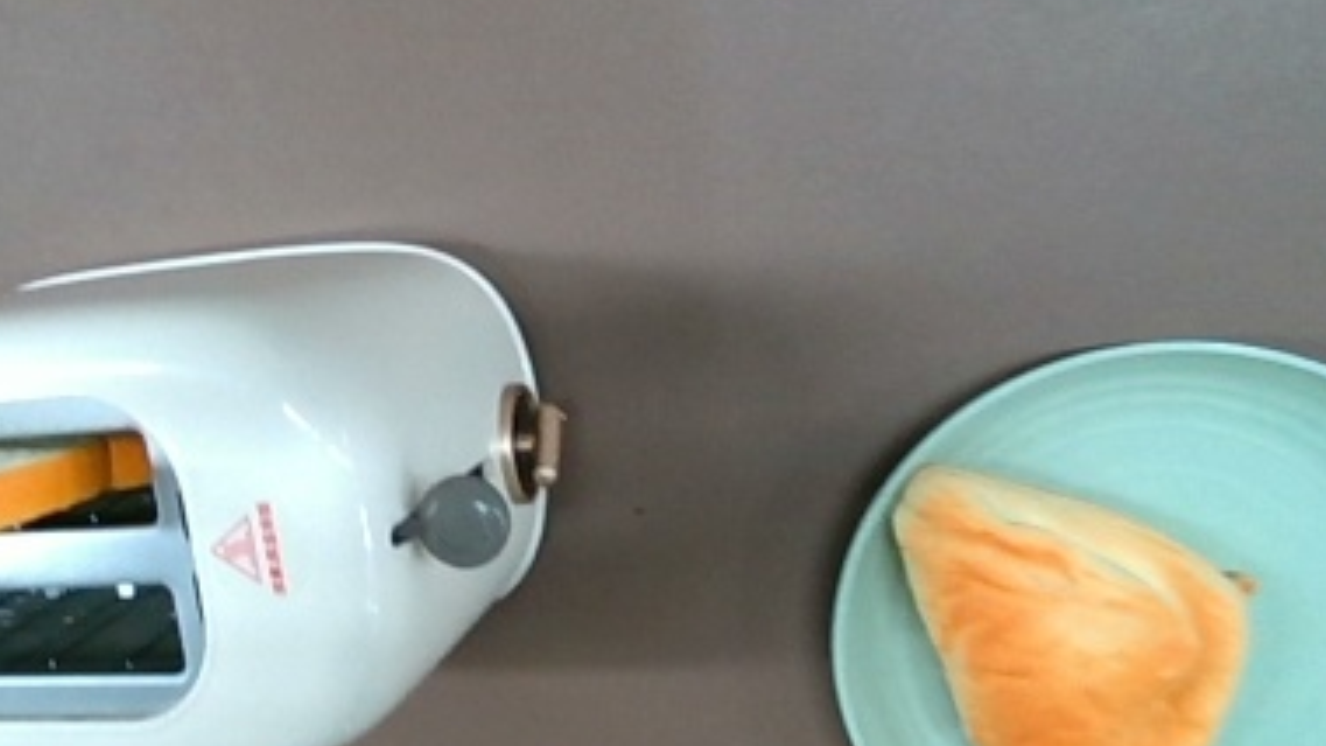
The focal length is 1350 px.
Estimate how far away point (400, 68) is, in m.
0.46
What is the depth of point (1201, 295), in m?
0.41
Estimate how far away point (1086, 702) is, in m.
0.40
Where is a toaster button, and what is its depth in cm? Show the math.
Pixel: (463, 520)
Endpoints: (425, 495), (491, 562)
Apparent span = √((491 - 425)² + (562 - 495)²) = 94 px
Physical span ≈ 2.4 cm
Depth = focal length × physical span / apparent span = 1350 × 2.4 / 94 = 34.5 cm
